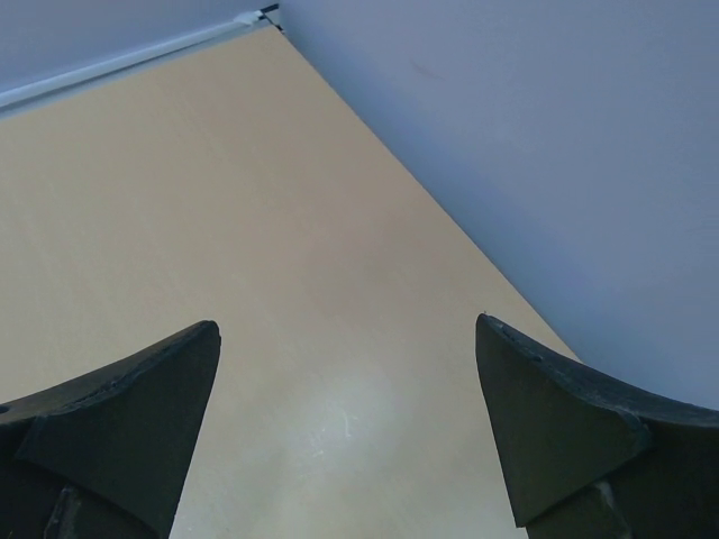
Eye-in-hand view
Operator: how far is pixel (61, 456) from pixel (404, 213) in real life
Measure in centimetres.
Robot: 36.7 centimeters
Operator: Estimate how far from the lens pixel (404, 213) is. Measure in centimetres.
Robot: 41.7 centimeters
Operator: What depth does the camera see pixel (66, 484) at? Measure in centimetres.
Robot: 7.3 centimeters
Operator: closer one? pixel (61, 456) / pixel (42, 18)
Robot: Pixel (61, 456)
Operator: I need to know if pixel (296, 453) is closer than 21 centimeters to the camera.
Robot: No
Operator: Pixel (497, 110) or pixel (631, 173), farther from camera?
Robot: Pixel (497, 110)
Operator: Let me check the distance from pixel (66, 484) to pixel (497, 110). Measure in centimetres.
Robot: 33.8 centimeters
